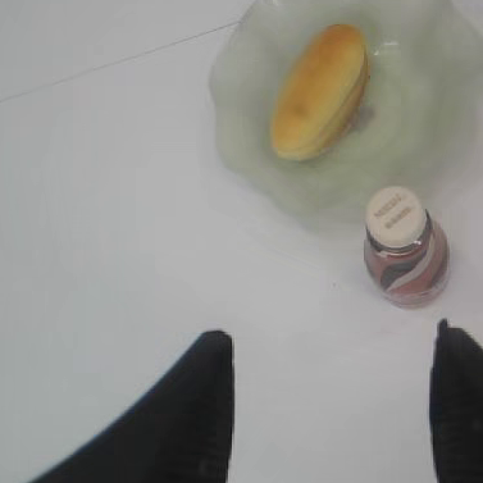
Input: What movement along the gripper's own three axes takes its tips to the pale green plate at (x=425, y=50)? Give it in m. A rough figure will do.
Output: 0.08 metres right, 0.01 metres up, 0.43 metres forward
Input: Does the hand's line of travel pass the bread at a distance of 0.03 metres or less? Answer yes or no.
Output: Yes
Input: How far does the TCP still need to travel forward to reach the level of the bread? Give it in m. A rough figure will do.
Output: Approx. 0.38 metres
